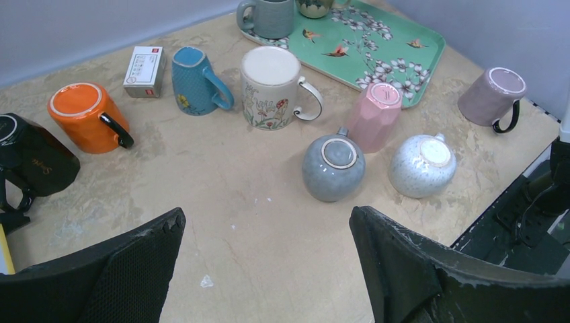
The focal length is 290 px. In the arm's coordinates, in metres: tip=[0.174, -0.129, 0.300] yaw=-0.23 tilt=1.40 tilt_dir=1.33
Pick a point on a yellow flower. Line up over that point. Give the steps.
Yellow flower: at (183, 100)
Where the gripper would land: (265, 298)
Gap right in the picture ≈ -0.162 m
Gap up in the picture ≈ 0.313 m
Picture right, in the arm's axes = (cos(yaw), sin(yaw)) = (cos(-0.23), sin(-0.23)) = (0.974, -0.228)
Picture up, in the arm's axes = (-sin(yaw), cos(yaw)) = (0.228, 0.974)
Move = gap right × picture right + gap up × picture up = -0.162 × (0.974, -0.228) + 0.313 × (0.228, 0.974) = (-0.086, 0.342) m
Target = tip + move = (0.174, -0.129) + (-0.086, 0.342) = (0.088, 0.213) m
Distance to move = √((-0.086)² + 0.342²) = 0.353 m
Lined up before moving (within 0.02 m)? 0.353 ≥ 0.02, so no
